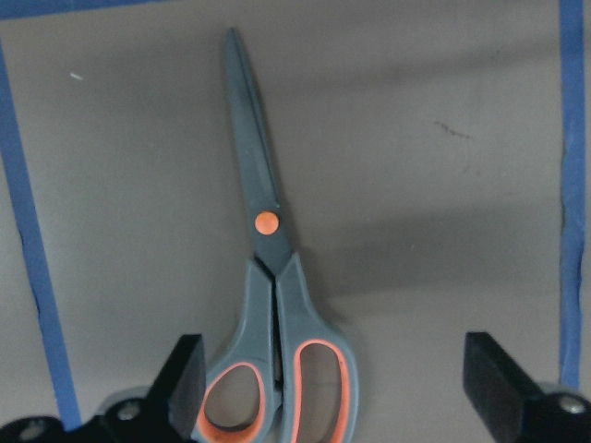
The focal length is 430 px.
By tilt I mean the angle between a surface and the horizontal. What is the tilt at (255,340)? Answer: 2 degrees
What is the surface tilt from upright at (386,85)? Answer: 90 degrees
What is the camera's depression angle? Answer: 82 degrees
